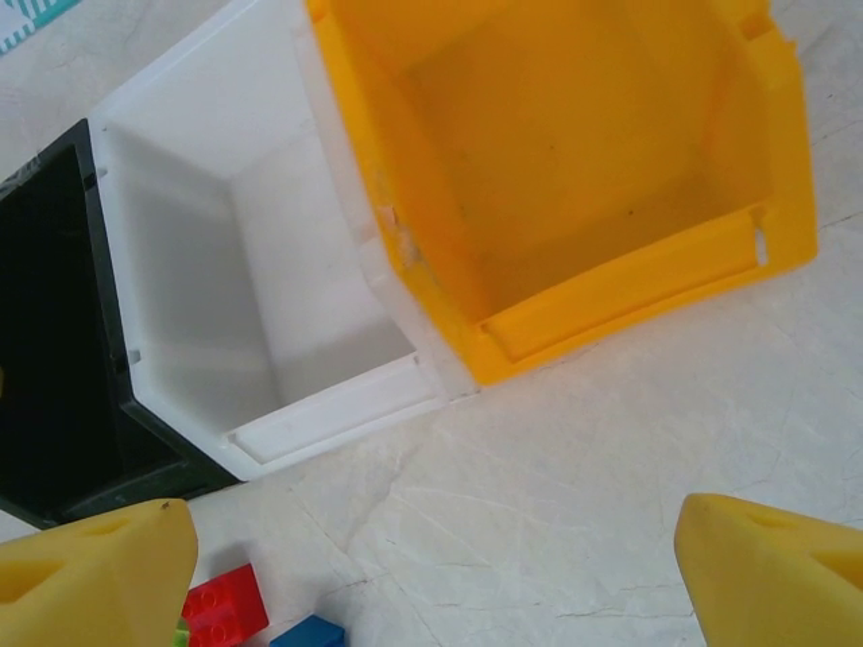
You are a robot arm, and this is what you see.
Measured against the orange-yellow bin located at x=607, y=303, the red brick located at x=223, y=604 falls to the left in the image.
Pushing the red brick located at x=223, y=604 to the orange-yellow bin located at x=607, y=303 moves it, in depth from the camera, closer
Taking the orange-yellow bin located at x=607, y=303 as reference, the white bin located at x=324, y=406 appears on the left side in the photo.
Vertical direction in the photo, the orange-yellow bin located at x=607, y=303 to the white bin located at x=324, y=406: down.
